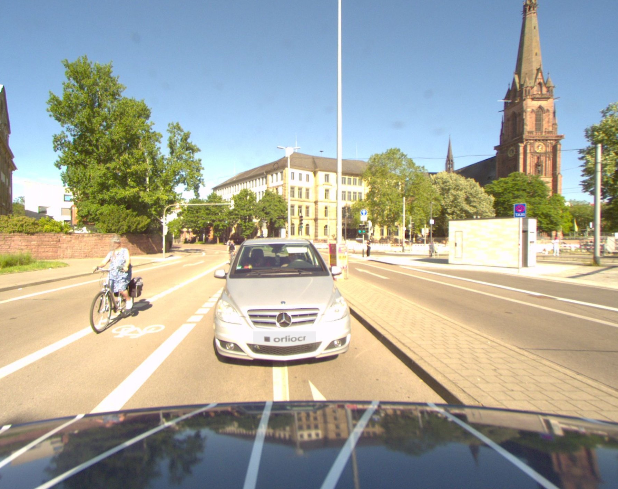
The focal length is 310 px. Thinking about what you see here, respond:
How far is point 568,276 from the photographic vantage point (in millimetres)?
16614

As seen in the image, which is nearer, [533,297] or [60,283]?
[533,297]

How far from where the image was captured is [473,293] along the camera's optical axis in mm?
10759

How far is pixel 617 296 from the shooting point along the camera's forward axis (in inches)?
419

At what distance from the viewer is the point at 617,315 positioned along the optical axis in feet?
26.9

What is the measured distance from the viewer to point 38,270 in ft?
48.9

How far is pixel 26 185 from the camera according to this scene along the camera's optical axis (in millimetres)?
65454

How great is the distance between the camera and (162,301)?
8636 mm

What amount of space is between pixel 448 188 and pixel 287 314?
74516 mm

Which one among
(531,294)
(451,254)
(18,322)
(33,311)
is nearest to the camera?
(18,322)

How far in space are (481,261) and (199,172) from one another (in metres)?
27.4

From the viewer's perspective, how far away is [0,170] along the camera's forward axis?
125 feet

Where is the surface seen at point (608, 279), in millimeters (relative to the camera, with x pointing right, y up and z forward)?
(13014, -1547, 15718)

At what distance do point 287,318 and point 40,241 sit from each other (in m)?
27.7

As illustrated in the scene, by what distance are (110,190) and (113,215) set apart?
12.9 ft

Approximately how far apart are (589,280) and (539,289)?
513 centimetres

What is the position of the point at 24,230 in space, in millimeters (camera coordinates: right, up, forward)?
(-21263, 1043, 20860)

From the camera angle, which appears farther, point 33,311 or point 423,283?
point 423,283

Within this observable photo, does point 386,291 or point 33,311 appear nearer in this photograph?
point 33,311

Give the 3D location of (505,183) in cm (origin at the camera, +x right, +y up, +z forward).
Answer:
(4887, 1542, 8674)

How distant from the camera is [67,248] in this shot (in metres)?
23.8

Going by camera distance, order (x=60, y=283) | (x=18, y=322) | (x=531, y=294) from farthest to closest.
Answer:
(x=60, y=283) → (x=531, y=294) → (x=18, y=322)

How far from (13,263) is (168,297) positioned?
12.8 m
